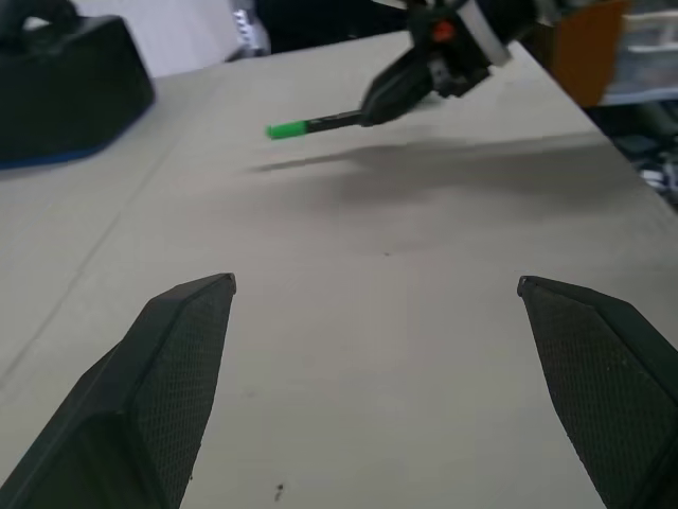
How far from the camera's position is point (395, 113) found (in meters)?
0.31

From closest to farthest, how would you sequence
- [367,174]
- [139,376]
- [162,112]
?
[139,376] → [367,174] → [162,112]

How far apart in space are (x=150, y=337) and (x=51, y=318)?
10.15 inches

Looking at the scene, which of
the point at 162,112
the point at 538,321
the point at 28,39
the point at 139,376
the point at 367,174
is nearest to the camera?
the point at 139,376

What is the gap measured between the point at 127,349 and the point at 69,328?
0.785ft

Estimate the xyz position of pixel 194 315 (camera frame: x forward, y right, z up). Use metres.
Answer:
(0.077, -0.027, -0.011)

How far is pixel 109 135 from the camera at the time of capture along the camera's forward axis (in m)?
0.48

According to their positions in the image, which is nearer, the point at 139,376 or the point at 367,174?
the point at 139,376

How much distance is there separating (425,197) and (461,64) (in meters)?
0.09

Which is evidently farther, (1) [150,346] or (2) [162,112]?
(2) [162,112]

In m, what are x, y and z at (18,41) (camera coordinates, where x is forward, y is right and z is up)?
(0.425, -0.329, 0.221)

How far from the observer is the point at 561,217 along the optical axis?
0.25 meters

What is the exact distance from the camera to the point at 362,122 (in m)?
0.32

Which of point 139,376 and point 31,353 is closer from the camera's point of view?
point 139,376

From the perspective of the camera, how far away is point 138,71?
0.54m

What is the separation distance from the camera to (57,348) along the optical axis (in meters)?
0.25

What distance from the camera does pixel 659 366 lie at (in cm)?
6.2

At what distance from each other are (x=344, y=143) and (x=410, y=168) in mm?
75

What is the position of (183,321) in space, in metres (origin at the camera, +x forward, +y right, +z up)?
(0.073, -0.027, -0.011)

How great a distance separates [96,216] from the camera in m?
0.36

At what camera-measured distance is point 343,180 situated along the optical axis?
0.32 metres

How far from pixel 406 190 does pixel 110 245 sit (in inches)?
8.98

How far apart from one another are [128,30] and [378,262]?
0.51m
